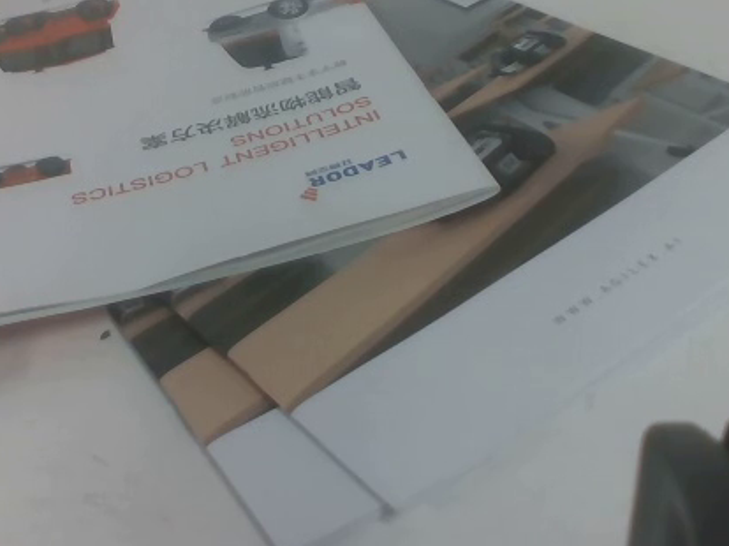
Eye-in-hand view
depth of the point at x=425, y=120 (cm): 42
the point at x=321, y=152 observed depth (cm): 41
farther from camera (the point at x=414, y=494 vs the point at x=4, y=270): point at x=4, y=270
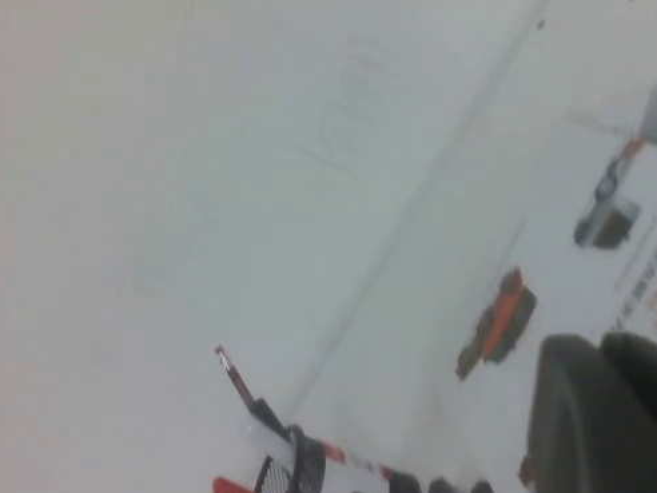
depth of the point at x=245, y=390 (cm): 64
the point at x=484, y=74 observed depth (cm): 82
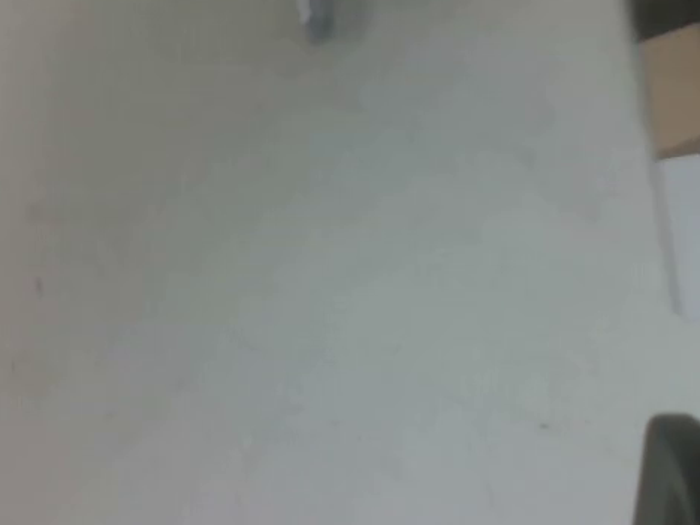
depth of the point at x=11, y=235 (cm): 30
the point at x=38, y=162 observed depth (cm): 29
